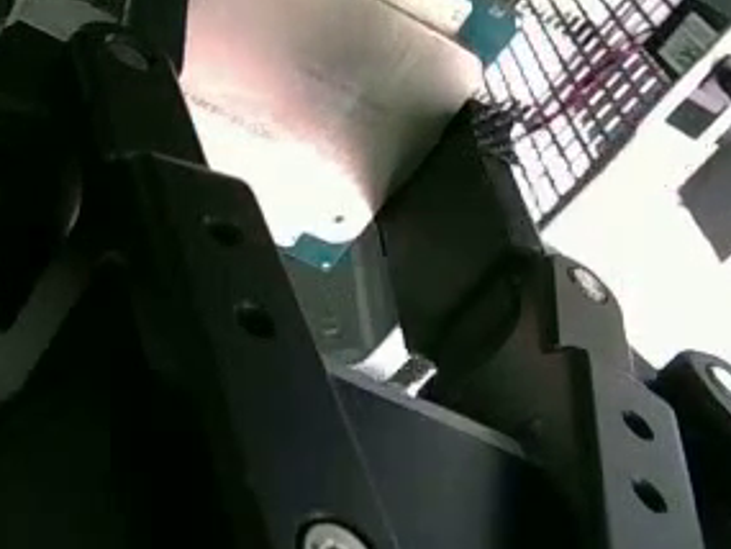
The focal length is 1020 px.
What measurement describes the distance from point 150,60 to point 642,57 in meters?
0.16

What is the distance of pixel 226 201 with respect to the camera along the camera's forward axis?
90mm

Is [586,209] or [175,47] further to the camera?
[586,209]

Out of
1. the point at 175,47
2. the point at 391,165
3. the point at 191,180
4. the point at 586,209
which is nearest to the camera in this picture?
the point at 191,180

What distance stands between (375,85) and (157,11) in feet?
0.11

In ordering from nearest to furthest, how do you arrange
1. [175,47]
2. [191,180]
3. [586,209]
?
[191,180], [175,47], [586,209]

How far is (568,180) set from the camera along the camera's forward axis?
0.24 m

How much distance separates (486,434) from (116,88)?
0.05 m

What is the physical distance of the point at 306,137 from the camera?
145 mm

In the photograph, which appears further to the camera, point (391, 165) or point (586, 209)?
point (586, 209)

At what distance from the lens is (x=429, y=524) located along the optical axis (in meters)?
0.08

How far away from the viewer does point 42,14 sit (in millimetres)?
113

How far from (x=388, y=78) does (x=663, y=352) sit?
1.280 ft

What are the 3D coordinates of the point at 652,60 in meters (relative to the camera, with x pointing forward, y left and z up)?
(0.227, -0.062, 0.047)

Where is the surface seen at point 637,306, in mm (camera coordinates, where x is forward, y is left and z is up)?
(482, -120, -13)

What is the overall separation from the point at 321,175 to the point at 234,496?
0.292 feet

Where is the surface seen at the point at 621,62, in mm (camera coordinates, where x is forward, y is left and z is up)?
(246, -60, 50)

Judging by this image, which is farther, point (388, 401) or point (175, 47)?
point (175, 47)

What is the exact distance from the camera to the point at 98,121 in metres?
0.09

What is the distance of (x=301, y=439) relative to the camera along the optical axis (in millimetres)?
72

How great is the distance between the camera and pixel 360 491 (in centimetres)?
7.1

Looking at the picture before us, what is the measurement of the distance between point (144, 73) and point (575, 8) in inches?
8.10

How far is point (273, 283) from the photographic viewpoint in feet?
0.28
